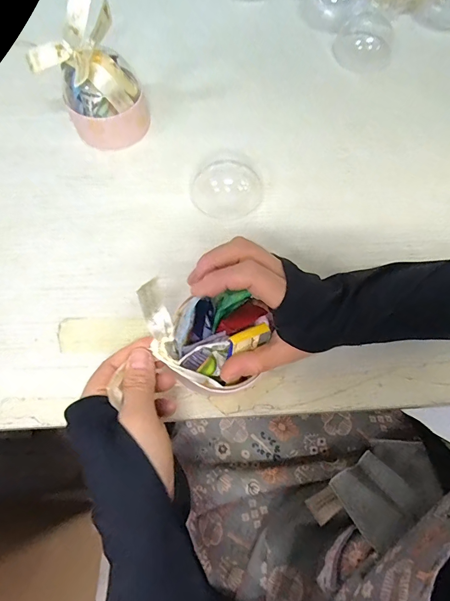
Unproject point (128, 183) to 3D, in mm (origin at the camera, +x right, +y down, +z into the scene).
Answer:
(-105, -128, 401)

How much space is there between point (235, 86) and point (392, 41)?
0.747ft

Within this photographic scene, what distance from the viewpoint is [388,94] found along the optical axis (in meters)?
0.44

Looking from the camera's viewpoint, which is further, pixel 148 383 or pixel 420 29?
pixel 420 29

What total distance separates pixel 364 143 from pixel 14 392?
0.44 metres

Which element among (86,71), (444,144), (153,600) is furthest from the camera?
(444,144)

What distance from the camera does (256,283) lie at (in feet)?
0.79

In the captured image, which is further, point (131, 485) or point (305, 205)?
point (305, 205)

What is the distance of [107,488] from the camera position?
21.4cm

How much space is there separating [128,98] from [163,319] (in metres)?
0.26

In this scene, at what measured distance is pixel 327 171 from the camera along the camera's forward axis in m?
0.41

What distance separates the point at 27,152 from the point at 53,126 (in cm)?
4.5

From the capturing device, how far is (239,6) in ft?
1.67

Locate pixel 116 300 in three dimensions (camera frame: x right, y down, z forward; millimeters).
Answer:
(-103, -1, 350)

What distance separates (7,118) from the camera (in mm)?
434

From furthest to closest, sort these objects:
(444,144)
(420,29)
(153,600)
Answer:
(420,29) > (444,144) > (153,600)

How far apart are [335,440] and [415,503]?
0.10m

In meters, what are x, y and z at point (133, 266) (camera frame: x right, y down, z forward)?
(-0.090, -0.034, 0.363)

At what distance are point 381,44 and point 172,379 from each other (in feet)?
1.65

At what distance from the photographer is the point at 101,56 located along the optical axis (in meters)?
0.36

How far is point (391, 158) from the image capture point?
409mm

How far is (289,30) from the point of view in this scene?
49.1 cm

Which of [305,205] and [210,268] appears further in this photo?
[305,205]
